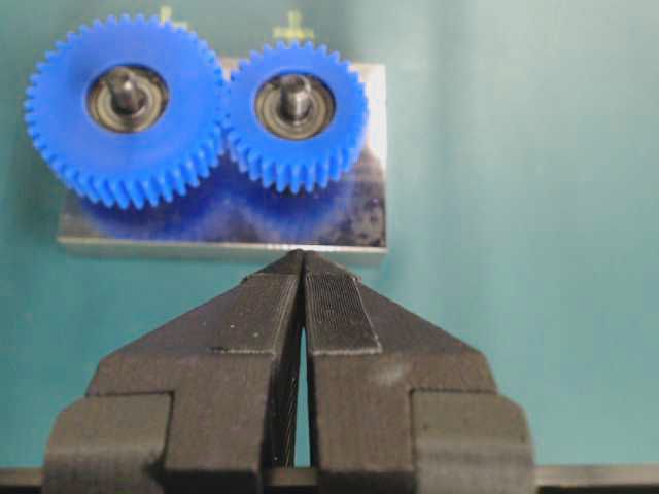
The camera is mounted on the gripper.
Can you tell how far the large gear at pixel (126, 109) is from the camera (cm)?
About 24.6 centimeters.

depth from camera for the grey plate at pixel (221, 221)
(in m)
Approximately 0.273 meters.

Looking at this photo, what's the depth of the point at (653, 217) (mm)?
Approximately 297 millimeters.

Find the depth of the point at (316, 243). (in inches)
Close to 10.7 inches.

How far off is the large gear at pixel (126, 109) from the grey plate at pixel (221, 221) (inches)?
I'd say 2.3 inches.

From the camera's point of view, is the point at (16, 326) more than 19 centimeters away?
Yes

